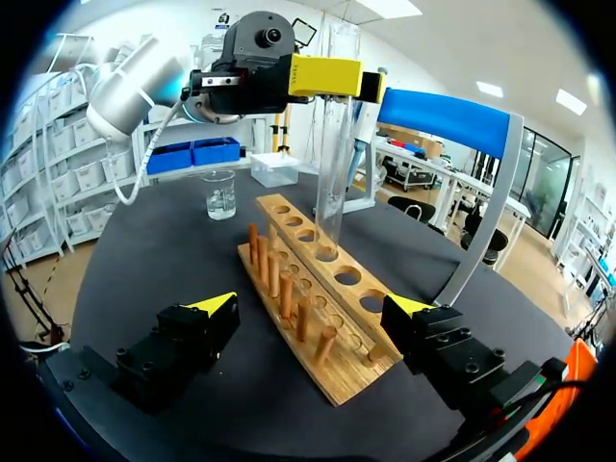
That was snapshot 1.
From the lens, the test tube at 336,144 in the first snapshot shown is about 126 millimetres away.
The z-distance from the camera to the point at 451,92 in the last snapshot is 3819 millimetres.
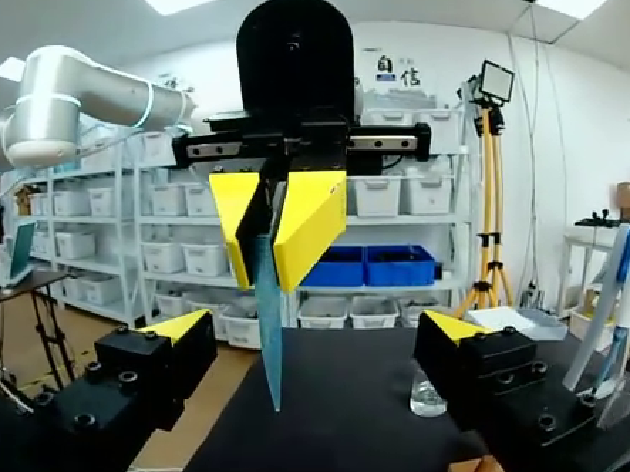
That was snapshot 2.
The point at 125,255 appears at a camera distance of 2333 millimetres.
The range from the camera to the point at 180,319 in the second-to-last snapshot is 56 millimetres.
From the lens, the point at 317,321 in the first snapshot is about 189 millimetres away.
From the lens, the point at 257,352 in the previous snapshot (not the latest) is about 164 millimetres away.
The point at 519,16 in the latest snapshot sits 1590 millimetres from the camera.
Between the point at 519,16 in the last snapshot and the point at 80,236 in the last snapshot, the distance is 4560 millimetres.
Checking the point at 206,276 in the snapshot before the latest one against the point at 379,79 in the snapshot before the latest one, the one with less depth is the point at 379,79 in the snapshot before the latest one.
